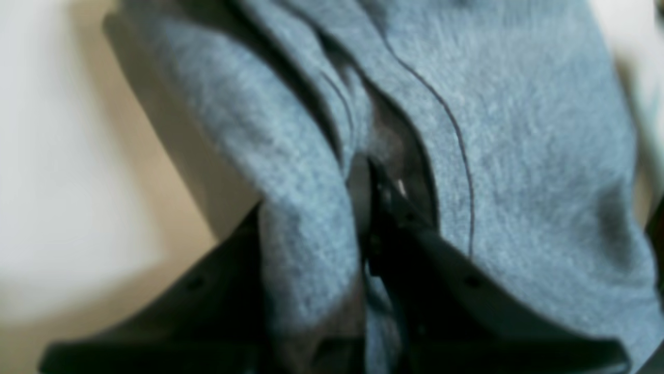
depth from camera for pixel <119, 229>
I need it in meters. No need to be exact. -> 0.09 m
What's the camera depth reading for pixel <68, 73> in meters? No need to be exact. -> 0.09 m
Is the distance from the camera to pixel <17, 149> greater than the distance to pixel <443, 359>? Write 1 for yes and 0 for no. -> 1
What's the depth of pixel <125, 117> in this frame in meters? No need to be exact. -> 0.09 m
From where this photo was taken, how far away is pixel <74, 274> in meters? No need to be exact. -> 0.09 m
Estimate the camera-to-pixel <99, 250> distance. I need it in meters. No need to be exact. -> 0.09 m
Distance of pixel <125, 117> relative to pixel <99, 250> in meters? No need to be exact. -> 0.04 m
